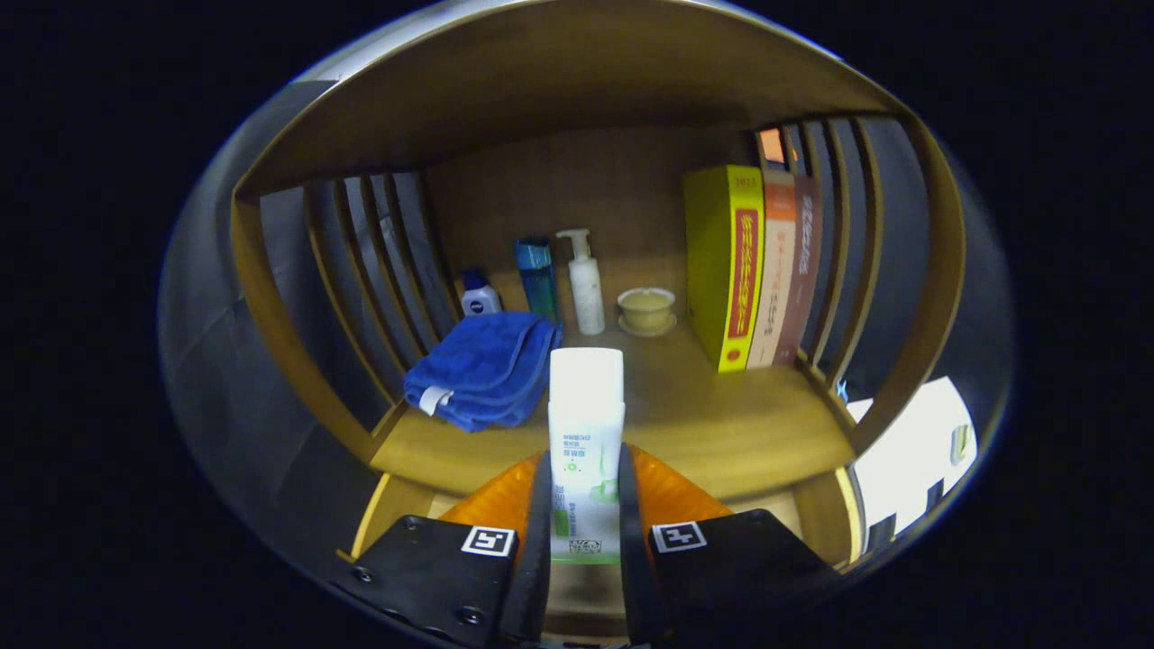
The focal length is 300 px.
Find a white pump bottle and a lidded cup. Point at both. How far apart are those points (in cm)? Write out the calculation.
White pump bottle: at (586, 283), depth ~ 43.3 cm
Lidded cup: at (645, 310), depth ~ 40.5 cm
Gap in the image plane ~ 9.6 cm
Depth gap = 43.3 - 40.5 = 2.8 cm
Distance = sqrt(gap in the image plane**2 + depth gap**2) = sqrt(9.6**2 + 2.8**2) = 10.0 cm
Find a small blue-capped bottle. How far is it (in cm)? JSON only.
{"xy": [479, 297], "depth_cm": 45.8}
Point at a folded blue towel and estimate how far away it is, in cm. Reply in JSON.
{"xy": [481, 368], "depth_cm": 32.2}
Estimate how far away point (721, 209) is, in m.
0.261
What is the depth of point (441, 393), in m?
0.309
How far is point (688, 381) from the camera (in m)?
0.348
